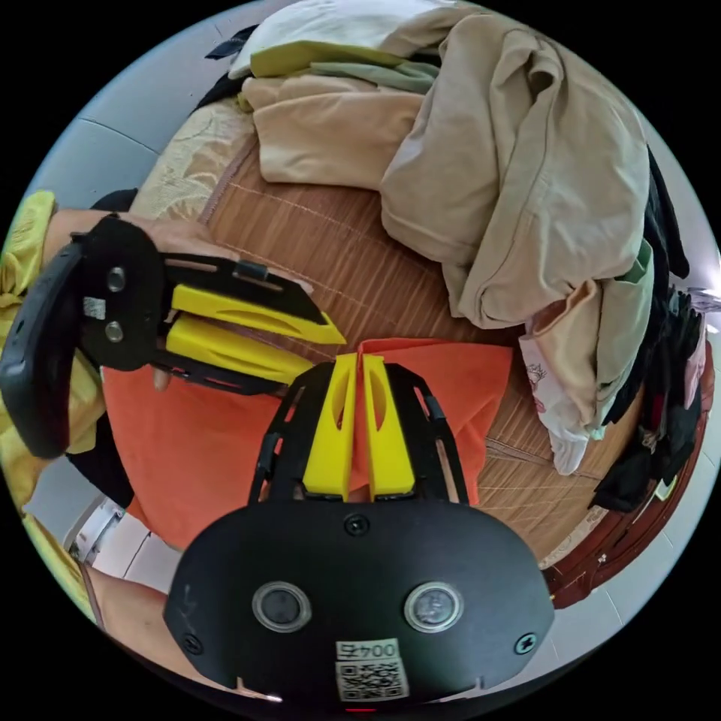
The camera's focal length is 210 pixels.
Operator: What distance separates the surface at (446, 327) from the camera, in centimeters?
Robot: 23
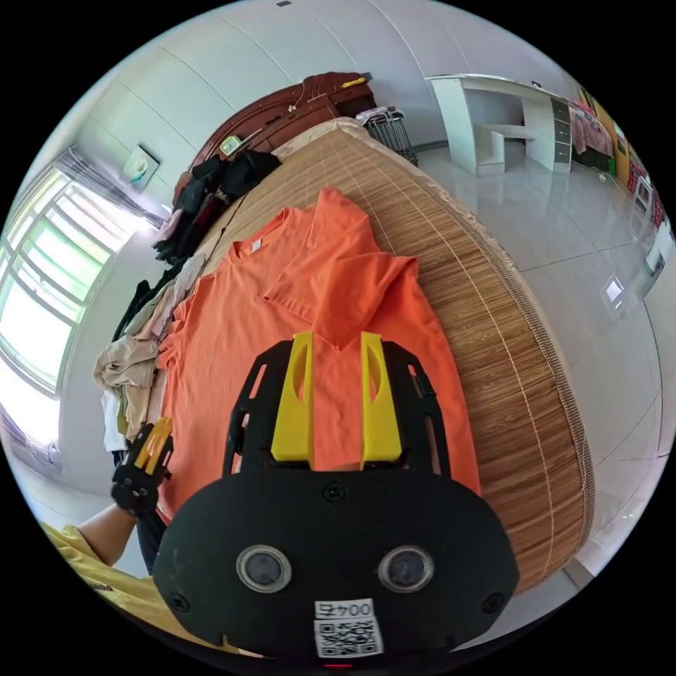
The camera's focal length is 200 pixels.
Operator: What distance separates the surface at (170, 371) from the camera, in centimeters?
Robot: 45
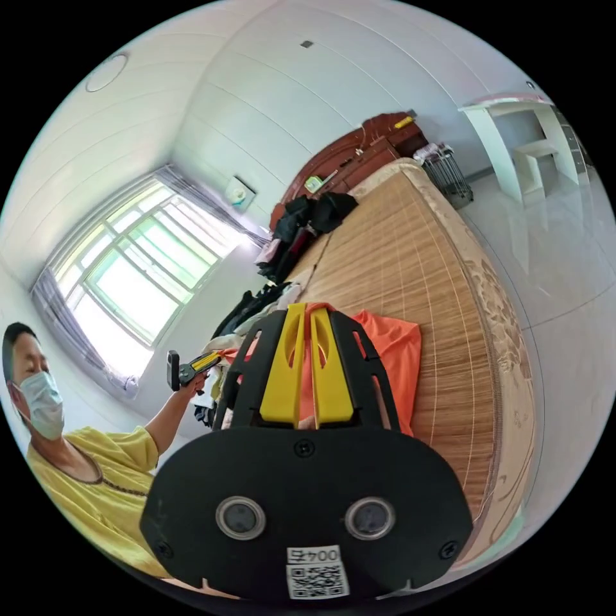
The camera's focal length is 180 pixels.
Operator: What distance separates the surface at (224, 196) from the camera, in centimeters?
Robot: 237
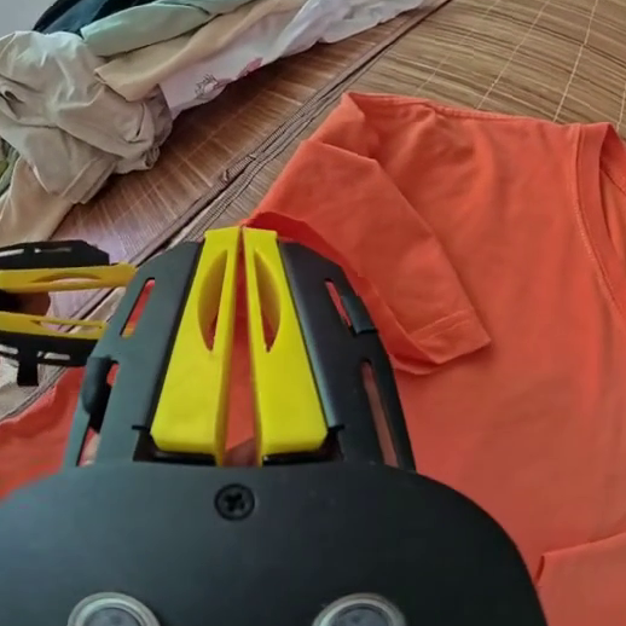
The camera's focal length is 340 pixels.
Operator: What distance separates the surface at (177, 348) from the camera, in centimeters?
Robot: 7
